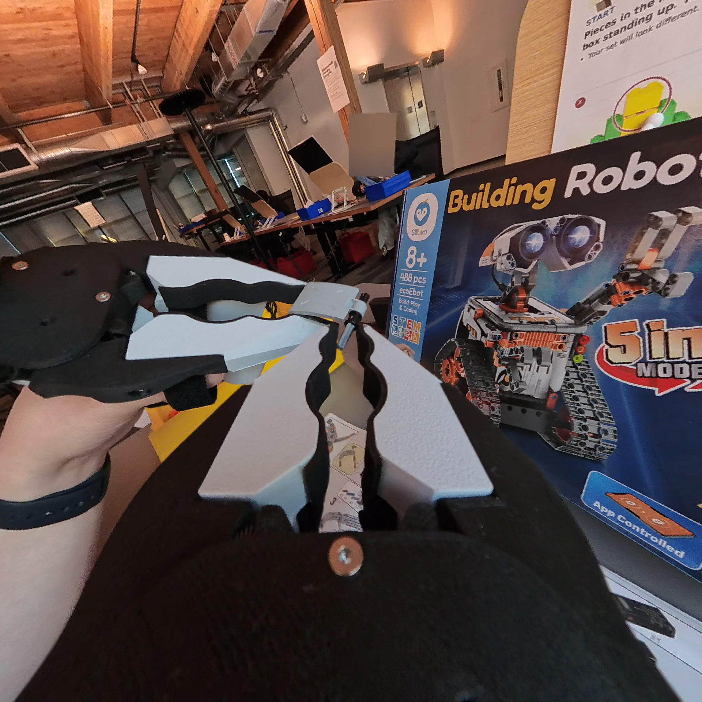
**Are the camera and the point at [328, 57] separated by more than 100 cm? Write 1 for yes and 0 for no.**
1

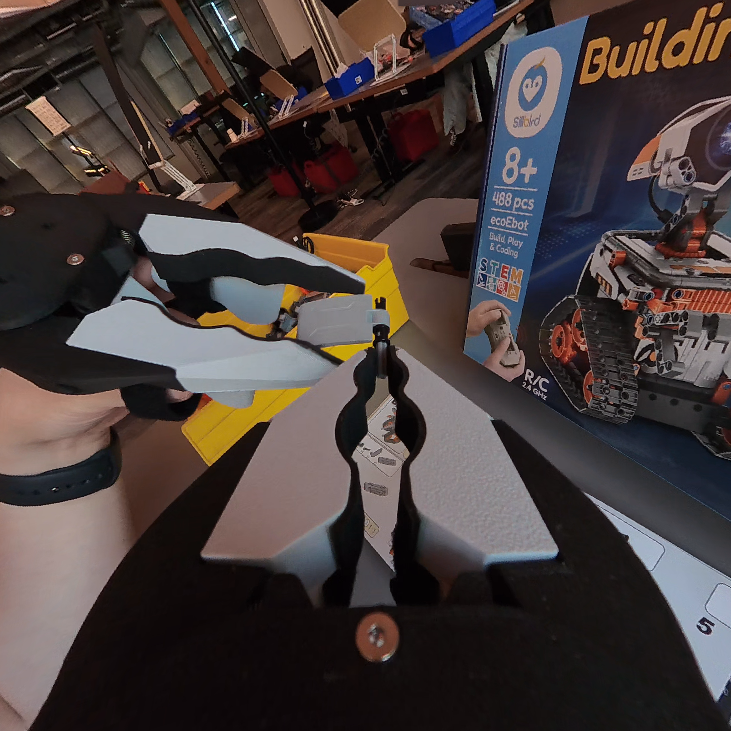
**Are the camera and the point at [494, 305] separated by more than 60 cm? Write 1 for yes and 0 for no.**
0

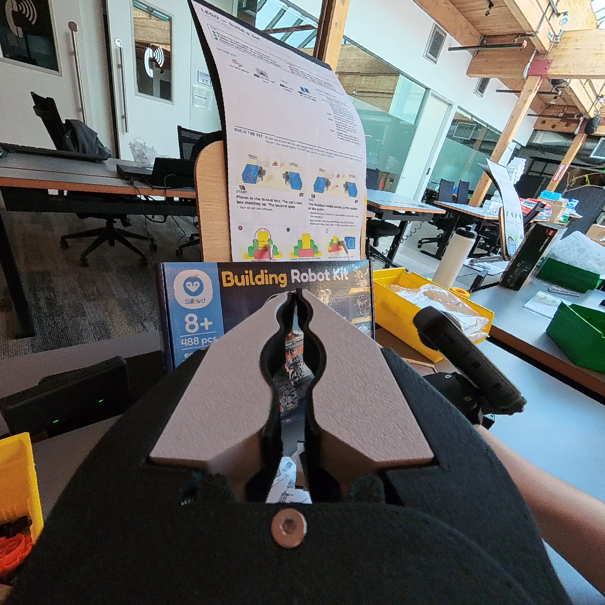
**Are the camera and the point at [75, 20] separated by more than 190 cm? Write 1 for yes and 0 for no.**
1

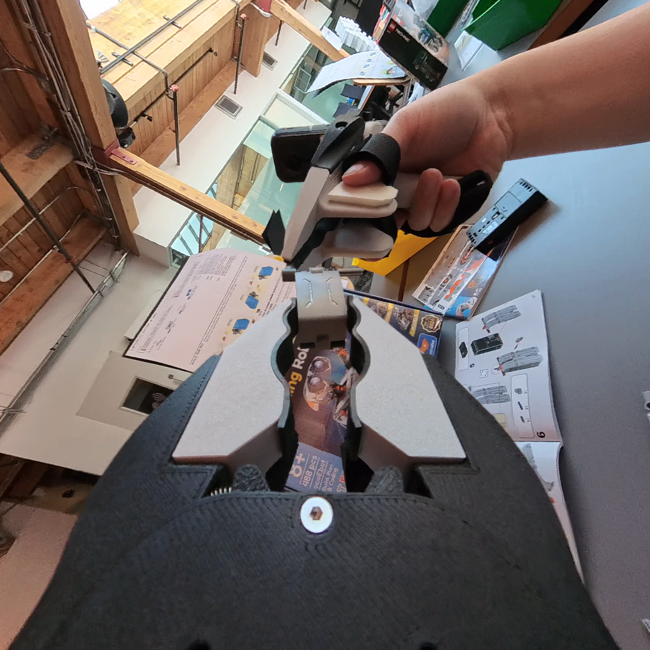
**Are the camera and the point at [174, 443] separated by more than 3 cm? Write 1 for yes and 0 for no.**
1

